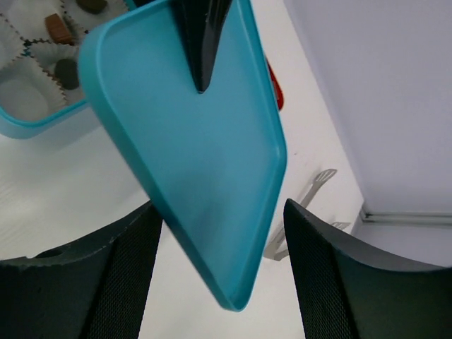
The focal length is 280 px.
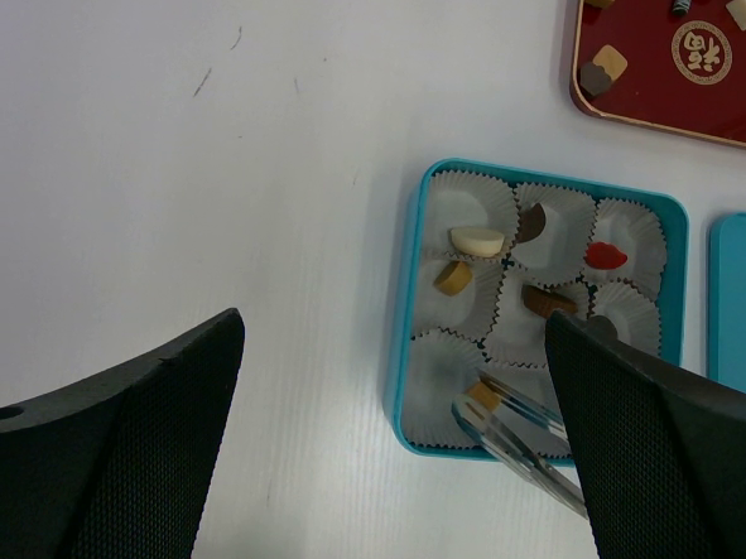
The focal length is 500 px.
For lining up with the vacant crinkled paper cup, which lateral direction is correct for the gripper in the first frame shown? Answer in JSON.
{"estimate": "left"}
